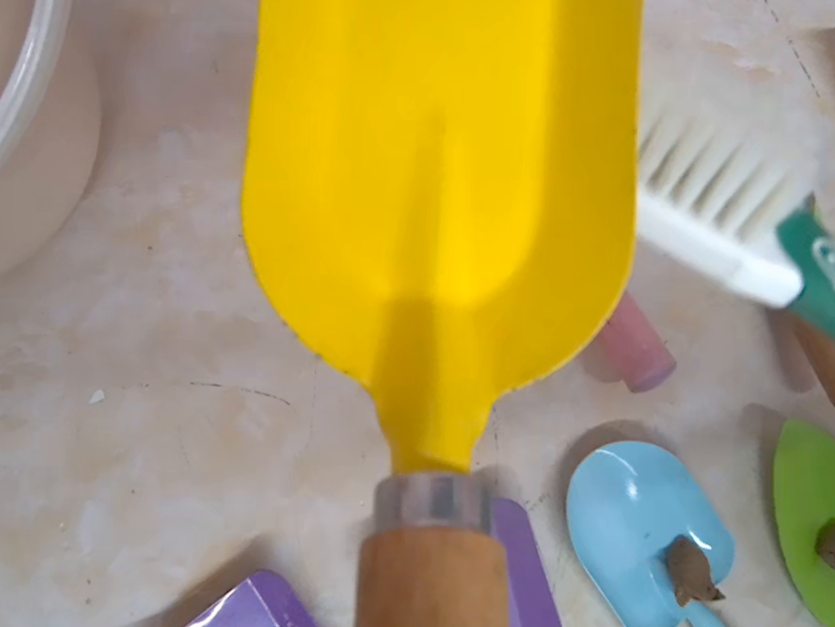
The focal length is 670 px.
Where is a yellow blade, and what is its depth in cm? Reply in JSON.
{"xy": [438, 174], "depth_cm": 12.3}
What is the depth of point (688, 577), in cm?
31.5
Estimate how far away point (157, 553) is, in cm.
29.8
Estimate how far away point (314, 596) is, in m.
0.30
